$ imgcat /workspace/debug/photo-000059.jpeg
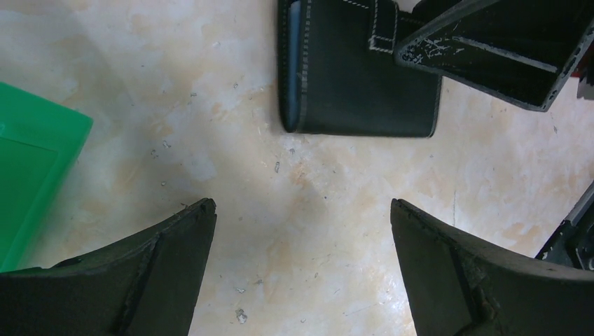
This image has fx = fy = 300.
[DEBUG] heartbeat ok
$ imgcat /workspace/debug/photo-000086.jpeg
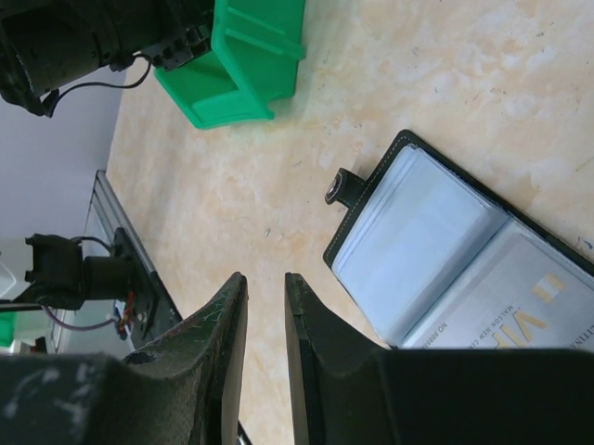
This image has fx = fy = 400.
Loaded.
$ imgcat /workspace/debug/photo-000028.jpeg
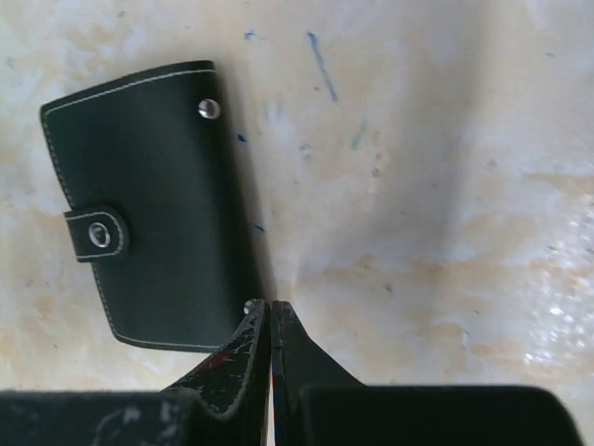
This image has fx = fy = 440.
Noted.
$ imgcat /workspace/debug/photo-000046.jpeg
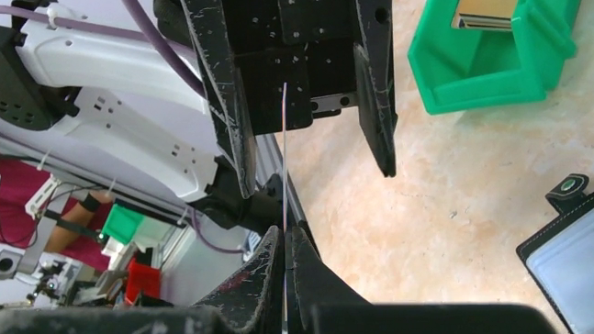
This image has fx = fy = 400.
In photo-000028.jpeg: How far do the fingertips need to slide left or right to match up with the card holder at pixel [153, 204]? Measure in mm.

Left: 44mm

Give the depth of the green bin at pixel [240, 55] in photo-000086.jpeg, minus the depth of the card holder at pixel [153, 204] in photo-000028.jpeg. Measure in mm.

123mm

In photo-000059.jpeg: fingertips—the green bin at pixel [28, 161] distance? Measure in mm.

105mm

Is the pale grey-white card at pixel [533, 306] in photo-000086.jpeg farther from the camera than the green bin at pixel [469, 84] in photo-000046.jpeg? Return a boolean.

False

